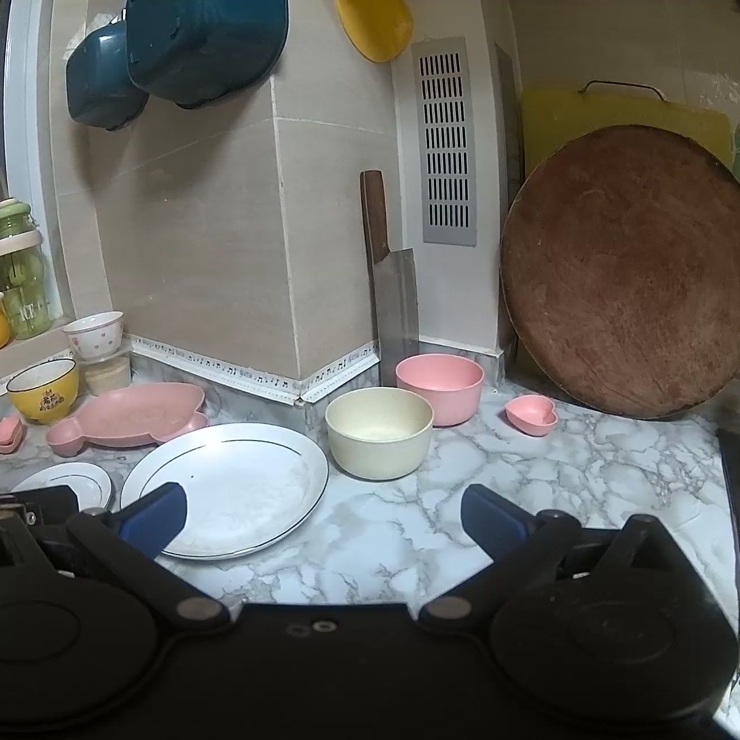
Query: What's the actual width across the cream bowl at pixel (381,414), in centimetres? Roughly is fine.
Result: Probably around 10 cm.
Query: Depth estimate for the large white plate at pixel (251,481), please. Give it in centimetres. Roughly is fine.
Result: Close to 43 cm.
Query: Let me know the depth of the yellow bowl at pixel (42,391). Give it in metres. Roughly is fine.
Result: The yellow bowl at pixel (42,391) sits about 0.54 m away.
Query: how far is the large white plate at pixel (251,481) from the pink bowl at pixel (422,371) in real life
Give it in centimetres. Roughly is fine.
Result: Just about 27 cm.
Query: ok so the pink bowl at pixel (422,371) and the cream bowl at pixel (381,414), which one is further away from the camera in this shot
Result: The pink bowl, by depth.
